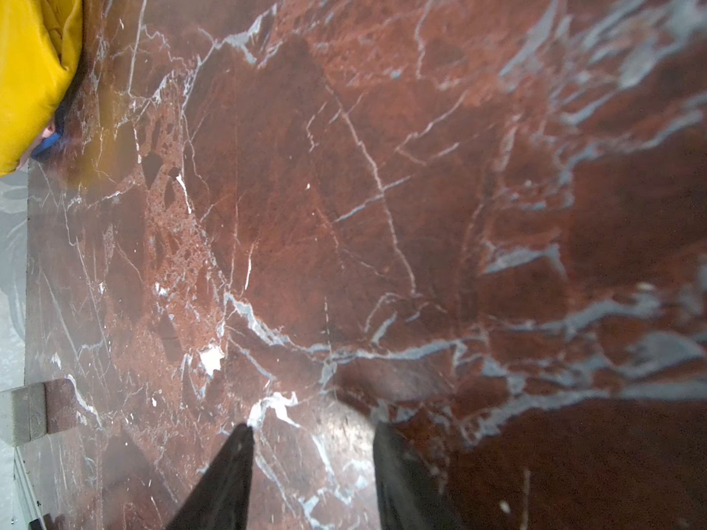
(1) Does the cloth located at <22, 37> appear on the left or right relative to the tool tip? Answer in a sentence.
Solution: Aligning the TCP with the cloth located at <22, 37> requires a shift to the left.
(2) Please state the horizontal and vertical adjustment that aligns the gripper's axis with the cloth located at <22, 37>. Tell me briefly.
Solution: Go 26.1 cm to the left and 14.1 cm up.
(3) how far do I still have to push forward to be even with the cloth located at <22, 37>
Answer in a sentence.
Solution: Measured along the approach axis, the fingertips are short of the cloth located at <22, 37> by 27.6 cm.
